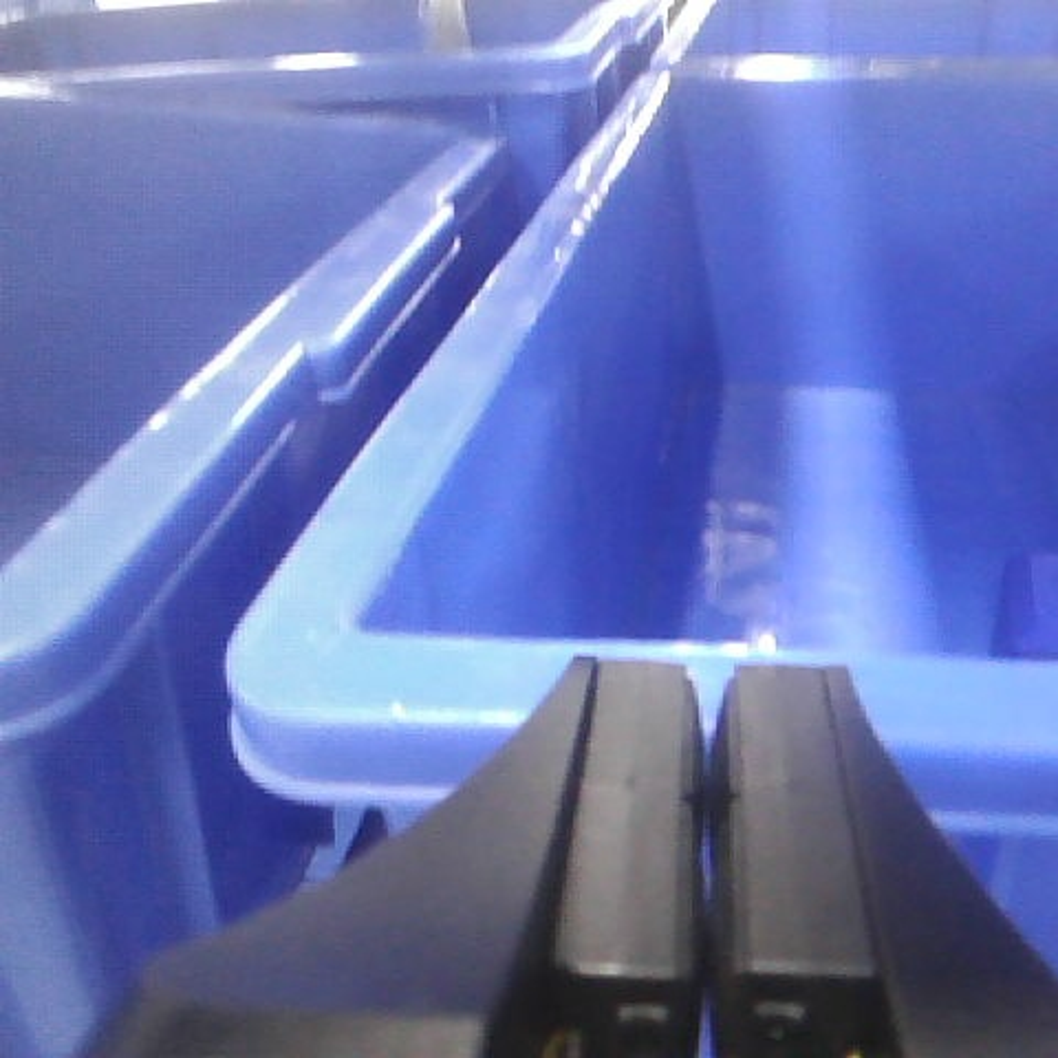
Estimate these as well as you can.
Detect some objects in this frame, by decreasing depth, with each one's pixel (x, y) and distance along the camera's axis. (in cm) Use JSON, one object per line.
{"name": "blue plastic bin", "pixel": [203, 318], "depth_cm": 48.9}
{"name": "blue plastic bin", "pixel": [545, 100], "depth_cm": 45.9}

